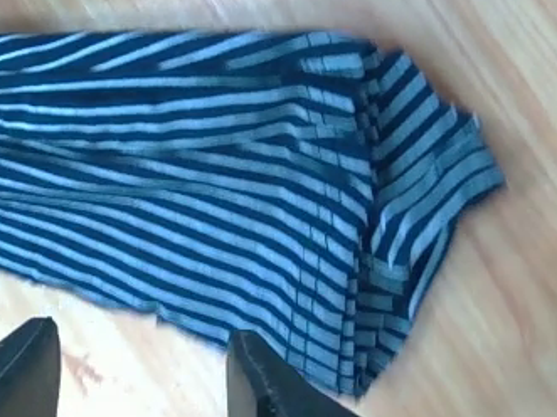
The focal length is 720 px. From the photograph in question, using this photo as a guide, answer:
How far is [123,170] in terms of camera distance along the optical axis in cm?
23.6

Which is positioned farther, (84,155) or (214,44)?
(84,155)

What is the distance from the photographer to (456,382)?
0.231 m

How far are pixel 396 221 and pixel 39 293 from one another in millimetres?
143

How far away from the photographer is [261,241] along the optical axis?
227 millimetres

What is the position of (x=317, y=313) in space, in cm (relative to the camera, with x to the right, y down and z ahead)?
(1.1, 3.2, 22.1)

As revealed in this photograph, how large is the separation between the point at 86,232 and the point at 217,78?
0.241ft

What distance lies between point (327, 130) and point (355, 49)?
0.024 meters

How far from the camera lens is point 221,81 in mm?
217

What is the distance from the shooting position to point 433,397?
235mm

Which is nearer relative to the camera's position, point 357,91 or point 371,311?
point 357,91

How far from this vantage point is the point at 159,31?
0.236m

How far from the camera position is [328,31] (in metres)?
0.220

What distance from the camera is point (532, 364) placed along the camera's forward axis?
8.81 inches

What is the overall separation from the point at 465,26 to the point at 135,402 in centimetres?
17.4

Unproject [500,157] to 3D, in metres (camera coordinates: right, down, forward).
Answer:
(0.061, -0.014, 0.214)

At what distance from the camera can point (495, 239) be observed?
0.720ft

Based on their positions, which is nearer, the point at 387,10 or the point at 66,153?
the point at 387,10

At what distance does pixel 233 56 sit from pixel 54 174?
0.076 metres

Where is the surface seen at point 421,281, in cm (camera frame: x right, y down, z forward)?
(4.1, 2.2, 22.1)

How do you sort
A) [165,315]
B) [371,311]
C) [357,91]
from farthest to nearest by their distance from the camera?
[165,315]
[371,311]
[357,91]

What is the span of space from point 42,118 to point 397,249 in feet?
0.400

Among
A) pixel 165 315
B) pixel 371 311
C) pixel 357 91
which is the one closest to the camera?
pixel 357 91
